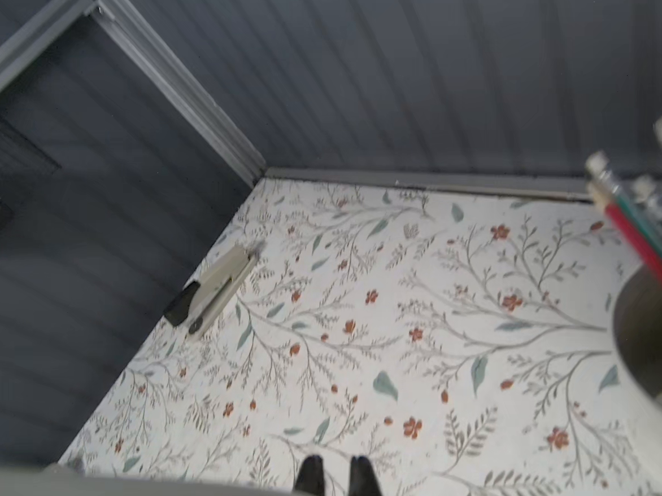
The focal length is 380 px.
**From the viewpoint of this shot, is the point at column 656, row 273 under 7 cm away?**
no

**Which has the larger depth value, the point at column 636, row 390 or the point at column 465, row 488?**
the point at column 465, row 488

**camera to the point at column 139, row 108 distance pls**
around 67.4 cm

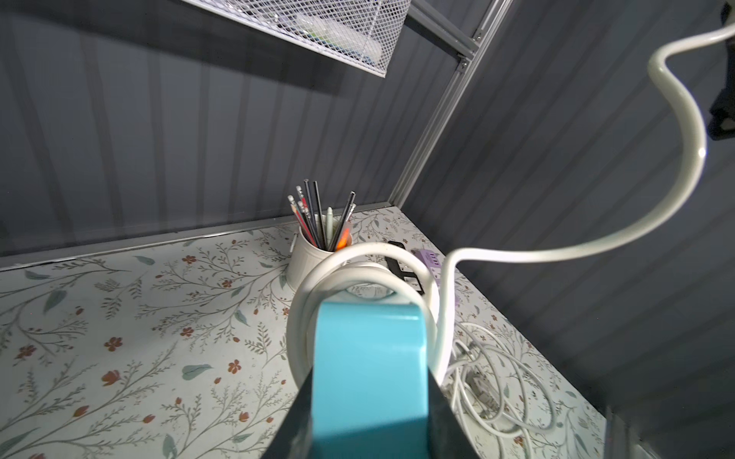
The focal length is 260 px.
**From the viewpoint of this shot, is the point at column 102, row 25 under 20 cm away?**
no

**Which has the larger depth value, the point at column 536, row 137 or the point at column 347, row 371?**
the point at column 536, row 137

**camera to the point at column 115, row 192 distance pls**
around 38.5 cm

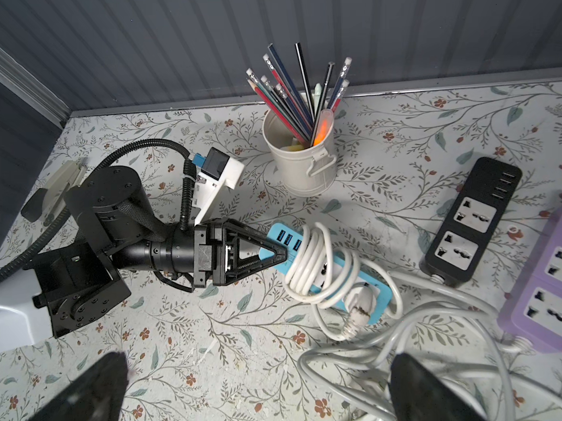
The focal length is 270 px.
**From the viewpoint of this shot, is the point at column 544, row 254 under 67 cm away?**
yes

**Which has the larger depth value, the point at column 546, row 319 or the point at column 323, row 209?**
the point at column 323, row 209

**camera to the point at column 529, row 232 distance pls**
around 35.1 cm

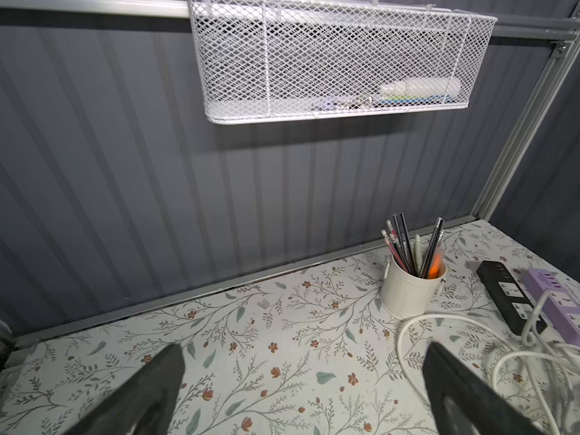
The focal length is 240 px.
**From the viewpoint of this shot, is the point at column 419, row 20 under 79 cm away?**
yes

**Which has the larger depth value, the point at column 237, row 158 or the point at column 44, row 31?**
the point at column 237, row 158

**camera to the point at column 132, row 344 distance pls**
around 44.1 cm

